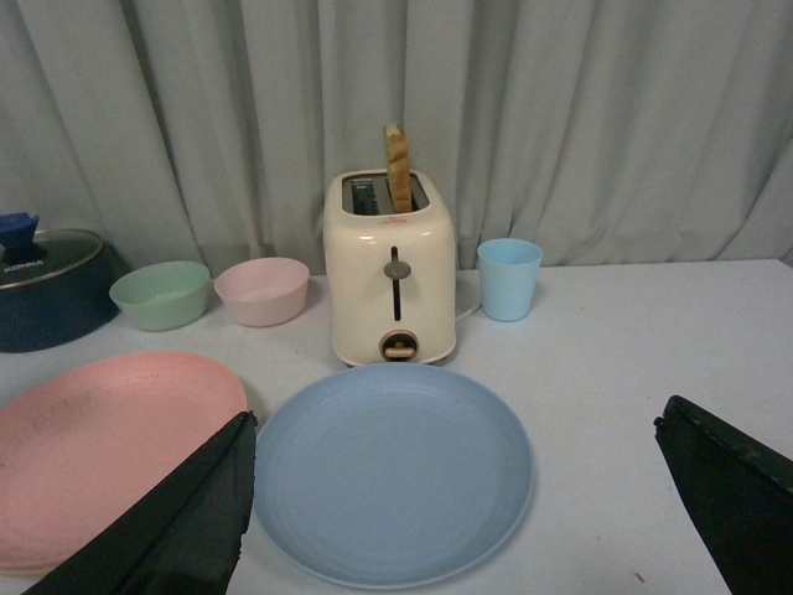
**Question:** How deep is the toaster relative to the fingertips, in the gripper's pointing direction? Round it.
**Answer:** 34 cm ahead.

**Question:** Is the light blue plate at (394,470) at a distance of less than 20 cm from the tips of the gripper fingers? Reply YES or NO.
**Answer:** NO

**Question:** Looking at the image, does the toaster sit to the right of the end effector? Reply YES or NO.
**Answer:** NO

